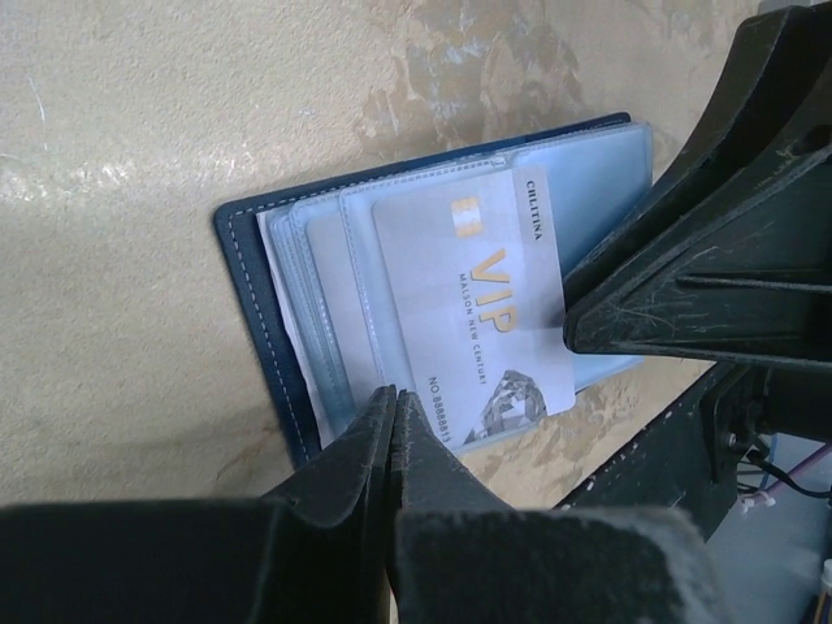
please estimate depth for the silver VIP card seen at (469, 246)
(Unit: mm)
Approx. 152 mm.
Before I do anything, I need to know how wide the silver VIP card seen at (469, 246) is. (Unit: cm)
Approx. 5.3 cm.
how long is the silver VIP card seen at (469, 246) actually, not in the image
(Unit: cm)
Approx. 8.4 cm.
